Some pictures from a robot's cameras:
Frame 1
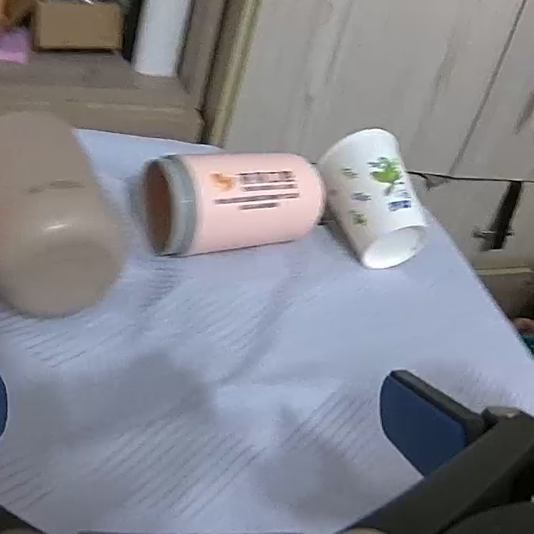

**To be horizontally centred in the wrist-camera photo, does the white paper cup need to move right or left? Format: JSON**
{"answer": "left"}

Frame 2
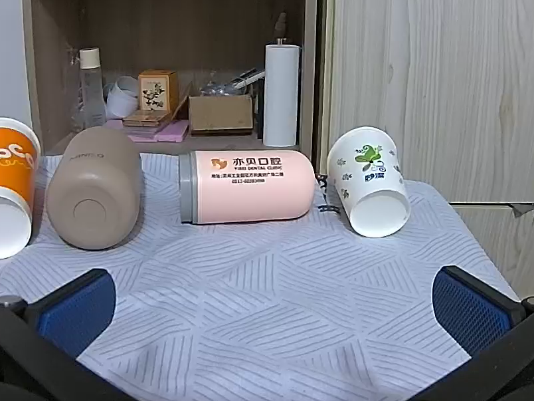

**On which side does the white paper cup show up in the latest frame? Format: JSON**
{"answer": "right"}

